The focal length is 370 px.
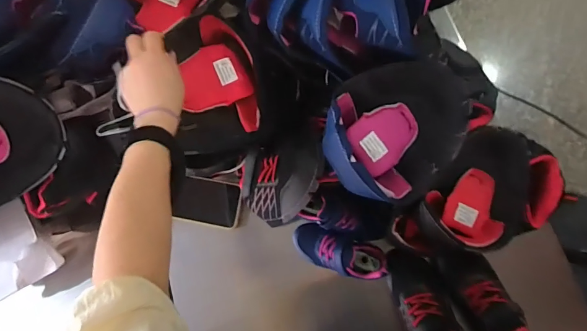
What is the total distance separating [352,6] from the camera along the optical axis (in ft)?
1.47

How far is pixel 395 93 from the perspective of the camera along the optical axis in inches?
19.43

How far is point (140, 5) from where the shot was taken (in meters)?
0.58

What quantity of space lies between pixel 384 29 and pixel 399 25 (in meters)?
0.02

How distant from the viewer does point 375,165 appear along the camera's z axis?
47.5 cm

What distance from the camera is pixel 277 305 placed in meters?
0.74

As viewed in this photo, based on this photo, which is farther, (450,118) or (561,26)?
(561,26)

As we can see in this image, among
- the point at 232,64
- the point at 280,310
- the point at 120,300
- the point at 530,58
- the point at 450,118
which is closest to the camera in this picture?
the point at 120,300

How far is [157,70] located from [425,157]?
357 mm

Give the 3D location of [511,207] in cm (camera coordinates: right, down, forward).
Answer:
(30.5, 5.9, 51.9)

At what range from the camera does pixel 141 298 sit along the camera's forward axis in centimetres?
32.6

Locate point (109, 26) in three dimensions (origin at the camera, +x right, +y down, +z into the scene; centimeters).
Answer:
(-23.9, -18.0, 48.3)

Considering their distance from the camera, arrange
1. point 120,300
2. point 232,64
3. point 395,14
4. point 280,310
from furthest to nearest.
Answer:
1. point 280,310
2. point 232,64
3. point 395,14
4. point 120,300

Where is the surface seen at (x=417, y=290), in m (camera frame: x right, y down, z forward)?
(0.185, 0.186, 0.551)

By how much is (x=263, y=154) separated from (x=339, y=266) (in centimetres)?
20.3

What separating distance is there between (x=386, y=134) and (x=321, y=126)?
0.09 meters

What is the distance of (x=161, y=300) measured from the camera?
1.105ft

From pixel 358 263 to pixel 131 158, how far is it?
340 mm

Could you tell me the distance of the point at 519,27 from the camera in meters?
1.43

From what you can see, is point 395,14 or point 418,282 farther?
point 418,282

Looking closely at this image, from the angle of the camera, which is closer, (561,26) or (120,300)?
(120,300)

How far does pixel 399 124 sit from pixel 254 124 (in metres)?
0.20

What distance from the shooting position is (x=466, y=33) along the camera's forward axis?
1420mm
